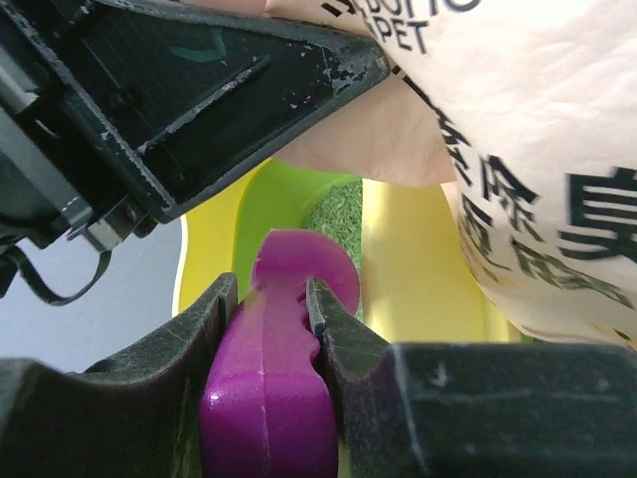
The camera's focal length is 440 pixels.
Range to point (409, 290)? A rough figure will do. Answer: 20 cm
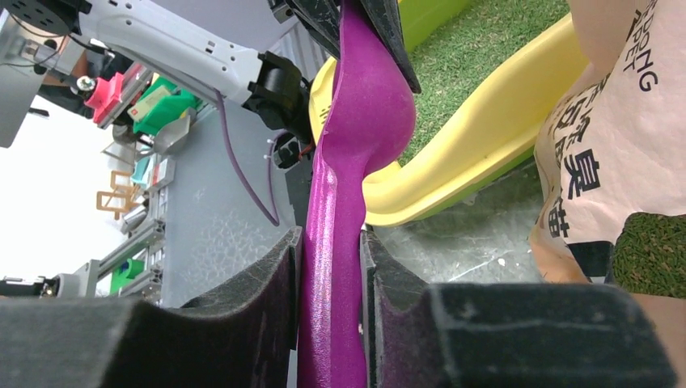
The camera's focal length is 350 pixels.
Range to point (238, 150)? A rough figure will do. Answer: 72 cm
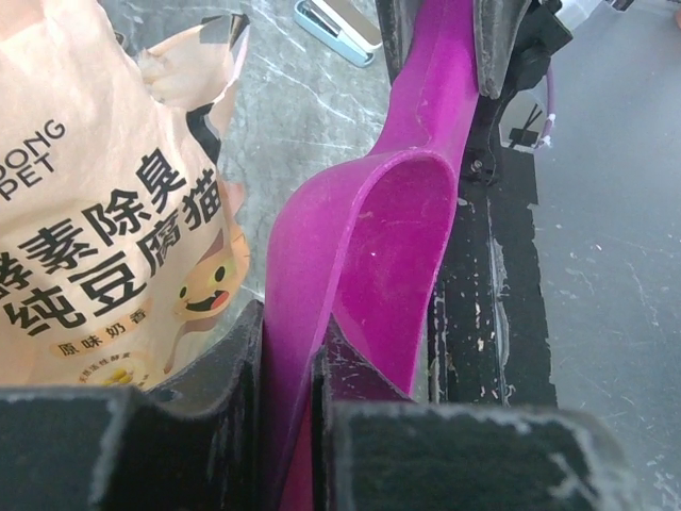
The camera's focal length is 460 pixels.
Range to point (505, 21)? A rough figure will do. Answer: 15 cm
